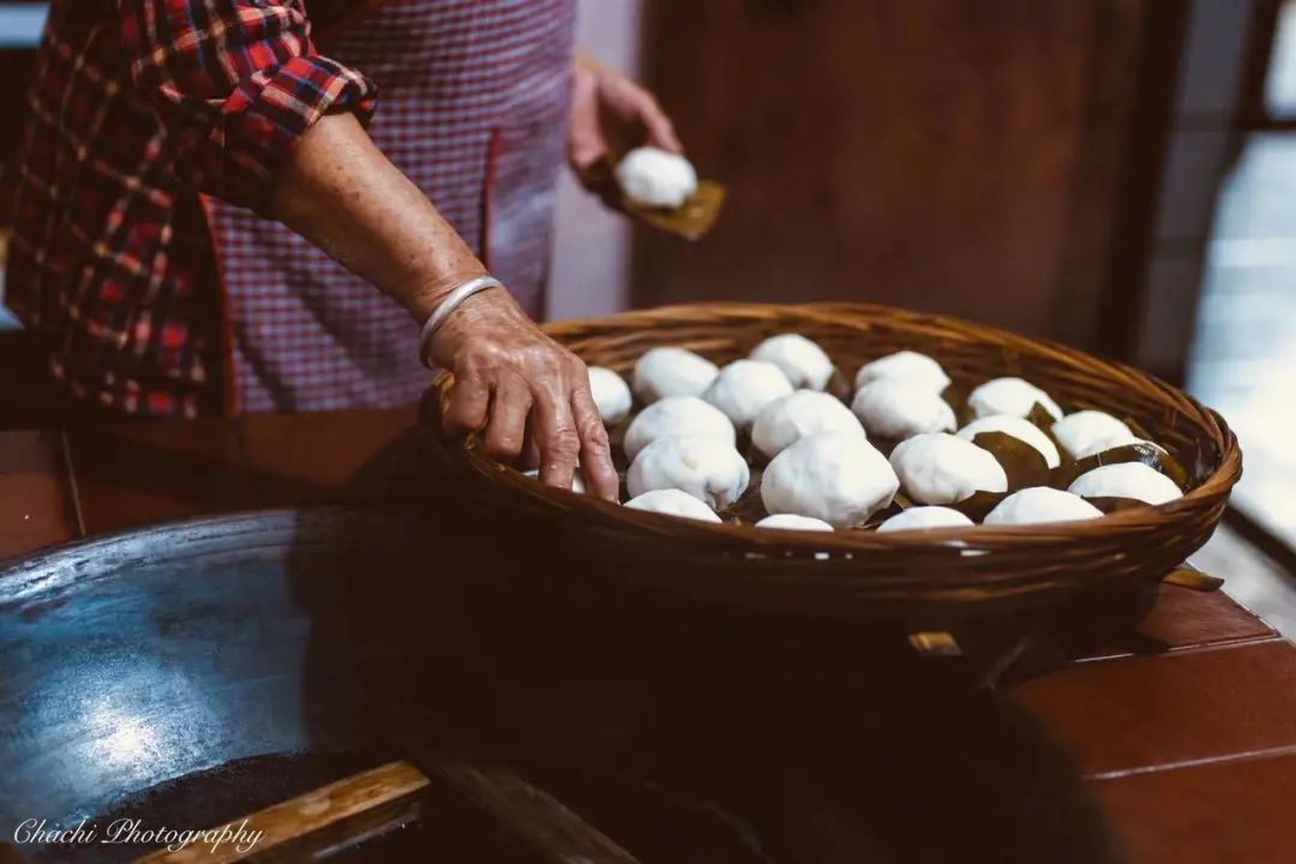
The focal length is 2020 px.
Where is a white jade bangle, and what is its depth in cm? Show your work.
Location: (451, 307)
Edge pixels: (419, 355), (484, 276)
Span in pixels = √((484 - 419)² + (355 - 276)²) = 102 px
Actual span ≈ 6.4 cm
Depth = focal length × actual span / span in pixels = 2020 × 6.4 / 102 = 126.7 cm
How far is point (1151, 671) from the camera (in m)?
1.217
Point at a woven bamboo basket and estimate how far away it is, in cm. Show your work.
Location: (870, 556)
Edge pixels: (442, 466), (1227, 491)
Span in pixels = √((1227 - 442)² + (491 - 466)²) = 785 px
Actual span ≈ 43.0 cm
Depth = focal length × actual span / span in pixels = 2020 × 43.0 / 785 = 110.6 cm
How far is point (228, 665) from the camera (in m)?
1.221
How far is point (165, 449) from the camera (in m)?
1.474
